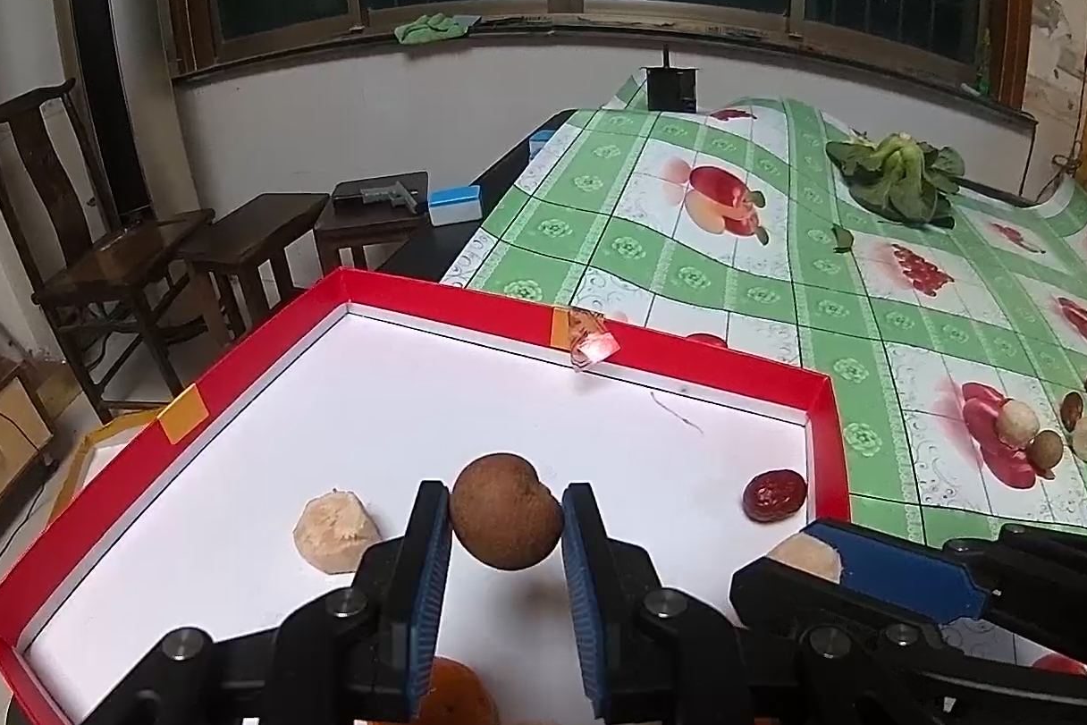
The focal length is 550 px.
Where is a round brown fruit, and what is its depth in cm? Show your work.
Position in the image: (505, 522)
Opposite edges: (467, 465), (539, 562)
Span in pixels = sqrt((539 - 467)^2 + (562 - 465)^2) = 121 px
Actual span ≈ 2.6 cm
Depth = focal length * actual span / span in pixels = 550 * 2.6 / 121 = 11.8 cm
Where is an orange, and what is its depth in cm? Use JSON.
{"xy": [442, 721], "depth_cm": 11.0}
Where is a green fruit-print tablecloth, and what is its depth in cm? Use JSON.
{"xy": [780, 252], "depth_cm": 38.5}
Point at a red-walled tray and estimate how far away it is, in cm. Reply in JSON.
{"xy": [727, 361], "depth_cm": 23.6}
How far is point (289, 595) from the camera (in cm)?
16.7
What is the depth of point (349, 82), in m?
1.422
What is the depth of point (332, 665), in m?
0.064
